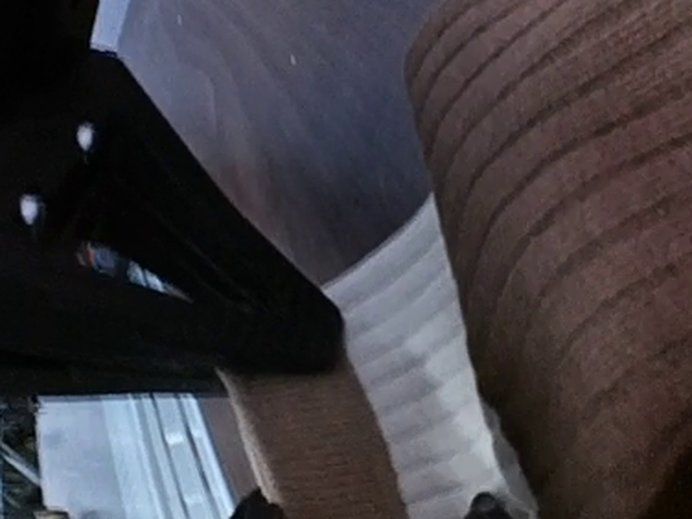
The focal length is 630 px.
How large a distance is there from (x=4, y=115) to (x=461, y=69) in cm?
7.9

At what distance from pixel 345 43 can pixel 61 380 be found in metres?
0.114

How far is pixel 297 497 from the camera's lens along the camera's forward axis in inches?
4.17

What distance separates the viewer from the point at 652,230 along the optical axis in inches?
2.48

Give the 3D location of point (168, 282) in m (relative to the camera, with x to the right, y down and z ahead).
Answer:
(-0.038, 0.005, 0.132)

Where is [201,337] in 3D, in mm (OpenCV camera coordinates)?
(-25, 14, 107)

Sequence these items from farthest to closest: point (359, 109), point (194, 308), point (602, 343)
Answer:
point (359, 109), point (194, 308), point (602, 343)

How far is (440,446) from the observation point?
109 mm

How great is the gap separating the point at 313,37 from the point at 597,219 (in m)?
0.139

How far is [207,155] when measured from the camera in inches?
10.14

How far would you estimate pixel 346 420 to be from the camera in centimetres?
11.8

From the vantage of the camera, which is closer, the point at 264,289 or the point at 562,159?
the point at 562,159

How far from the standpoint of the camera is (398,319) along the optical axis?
12.3 cm

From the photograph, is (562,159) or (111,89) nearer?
(562,159)

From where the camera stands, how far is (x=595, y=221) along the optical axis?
6.6 centimetres

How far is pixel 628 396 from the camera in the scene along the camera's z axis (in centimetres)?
6.3

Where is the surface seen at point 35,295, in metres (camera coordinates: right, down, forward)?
(-0.048, 0.006, 0.088)

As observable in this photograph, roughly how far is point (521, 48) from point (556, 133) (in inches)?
0.52

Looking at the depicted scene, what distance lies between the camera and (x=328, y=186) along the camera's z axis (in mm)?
168

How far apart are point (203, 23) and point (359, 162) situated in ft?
0.574

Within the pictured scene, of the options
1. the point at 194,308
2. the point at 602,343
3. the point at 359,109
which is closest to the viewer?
the point at 602,343

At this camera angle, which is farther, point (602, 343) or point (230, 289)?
point (230, 289)

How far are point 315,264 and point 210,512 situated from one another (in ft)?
0.388
